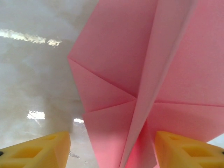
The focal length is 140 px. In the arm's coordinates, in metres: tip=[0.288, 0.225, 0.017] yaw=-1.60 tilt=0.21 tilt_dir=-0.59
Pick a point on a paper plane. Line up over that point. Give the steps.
Paper plane: pixel (119, 63)
Spot straight below the gripper: (112, 133)
Gap right in the picture ≈ 0.005 m
Gap up in the picture ≈ 0.050 m
Picture right, in the arm's axes = (cos(yaw), sin(yaw)) = (cos(-1.60), sin(-1.60)) = (-0.029, -1.000)
Picture up, in the arm's axes = (-sin(yaw), cos(yaw)) = (1.000, -0.029)
Move = gap right * picture right + gap up * picture up = 0.005 * (-0.029, -1.000) + 0.050 * (1.000, -0.029) = (0.050, -0.006) m
Target = tip + move = (0.288, 0.225) + (0.050, -0.006) = (0.338, 0.219) m
Length of the move = sqrt(0.050^2 + (-0.006)^2) = 0.050 m
Lined up already (within 0.02 m)? 0.050 >= 0.02, so no
